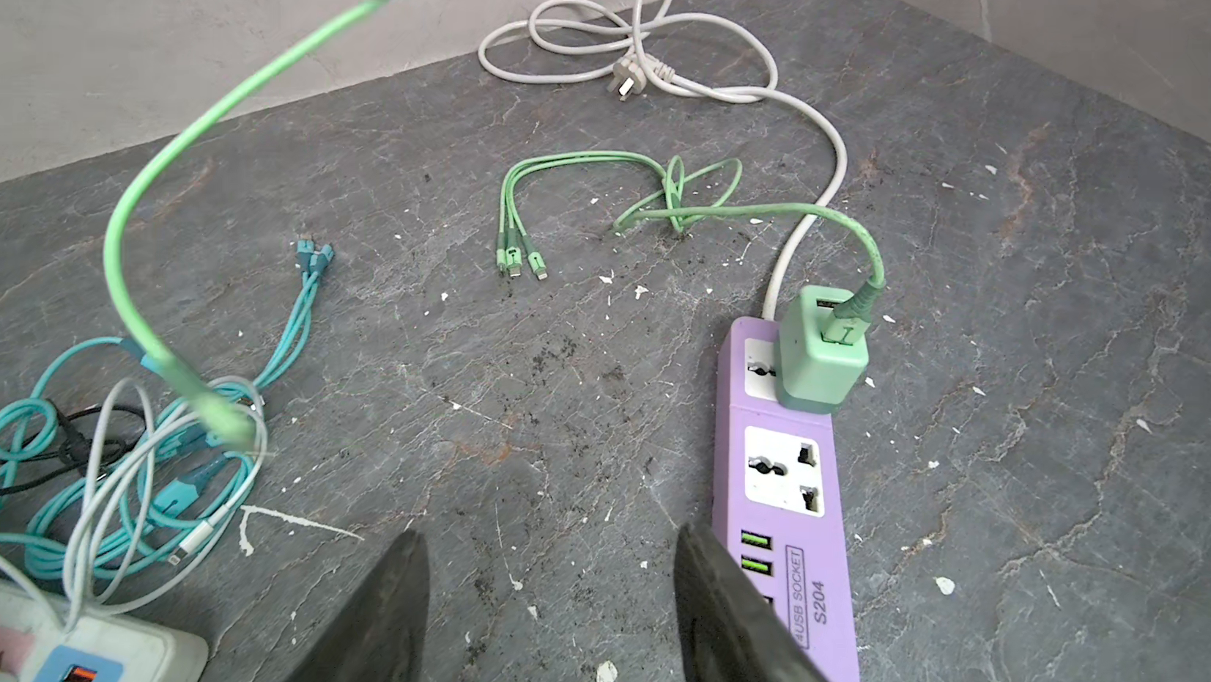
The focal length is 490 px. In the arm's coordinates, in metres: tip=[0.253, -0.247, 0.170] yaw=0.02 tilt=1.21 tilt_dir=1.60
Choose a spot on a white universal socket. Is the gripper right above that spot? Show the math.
White universal socket: pixel (788, 452)
Spot straight below the gripper: (557, 677)
Error right in the image ≈ 0.112 m
Error up in the image ≈ 0.075 m
Image right, in the arm's axes = (cos(yaw), sin(yaw)) = (cos(0.02), sin(0.02)) = (1.000, 0.020)
Image up, in the arm's axes = (-sin(yaw), cos(yaw)) = (-0.020, 1.000)
Move = error right * image right + error up * image up = 0.112 * (1.000, 0.020) + 0.075 * (-0.020, 1.000) = (0.111, 0.077) m
Target = tip + move = (0.253, -0.247) + (0.111, 0.077) = (0.364, -0.170) m
Distance to move = sqrt(0.111^2 + 0.077^2) = 0.135 m
Lined up (within 0.02 m)? 0.135 >= 0.02, so no
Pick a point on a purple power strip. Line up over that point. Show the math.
Purple power strip: pixel (779, 526)
Spot straight below the gripper: (557, 677)
Error right in the image ≈ 0.097 m
Error up in the image ≈ 0.045 m
Image right, in the arm's axes = (cos(yaw), sin(yaw)) = (cos(0.02), sin(0.02)) = (1.000, 0.020)
Image up, in the arm's axes = (-sin(yaw), cos(yaw)) = (-0.020, 1.000)
Move = error right * image right + error up * image up = 0.097 * (1.000, 0.020) + 0.045 * (-0.020, 1.000) = (0.096, 0.047) m
Target = tip + move = (0.253, -0.247) + (0.096, 0.047) = (0.349, -0.200) m
Distance to move = sqrt(0.096^2 + 0.047^2) = 0.107 m
Lined up before moving (within 0.02 m)? 0.107 >= 0.02, so no
